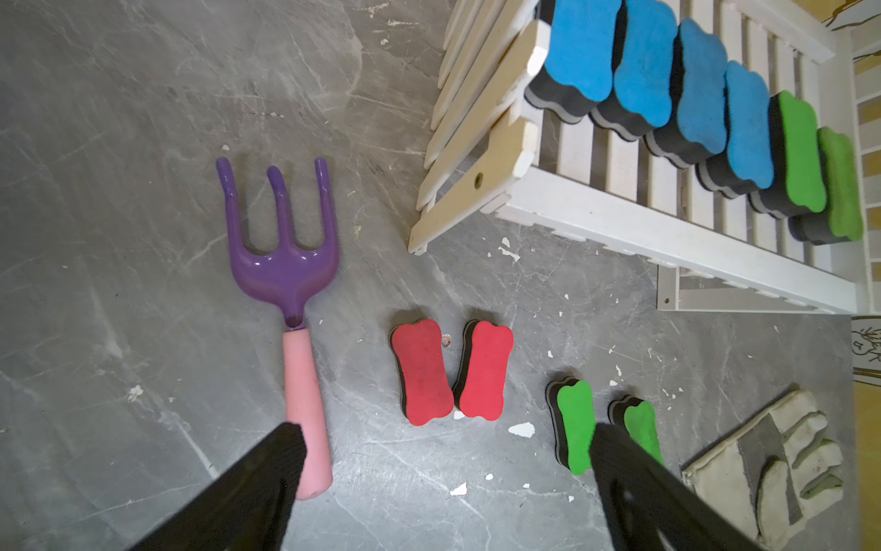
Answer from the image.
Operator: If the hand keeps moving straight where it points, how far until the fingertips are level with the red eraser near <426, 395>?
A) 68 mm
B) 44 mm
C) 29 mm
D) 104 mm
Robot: D
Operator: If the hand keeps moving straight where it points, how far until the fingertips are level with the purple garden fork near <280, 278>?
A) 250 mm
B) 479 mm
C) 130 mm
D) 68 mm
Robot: C
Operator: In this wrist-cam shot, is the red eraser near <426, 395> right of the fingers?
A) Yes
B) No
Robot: B
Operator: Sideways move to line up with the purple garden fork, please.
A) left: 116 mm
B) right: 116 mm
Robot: A
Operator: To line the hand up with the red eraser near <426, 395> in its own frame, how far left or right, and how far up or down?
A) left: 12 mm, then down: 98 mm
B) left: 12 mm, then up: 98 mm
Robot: A
